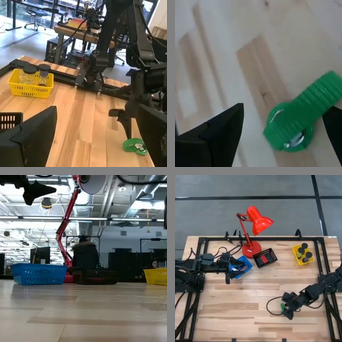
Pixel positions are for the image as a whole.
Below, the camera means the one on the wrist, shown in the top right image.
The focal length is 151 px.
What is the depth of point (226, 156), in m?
0.076
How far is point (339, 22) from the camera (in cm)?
12.1
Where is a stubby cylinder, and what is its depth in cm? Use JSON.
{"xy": [306, 115], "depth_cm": 9.4}
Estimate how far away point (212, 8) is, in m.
0.192
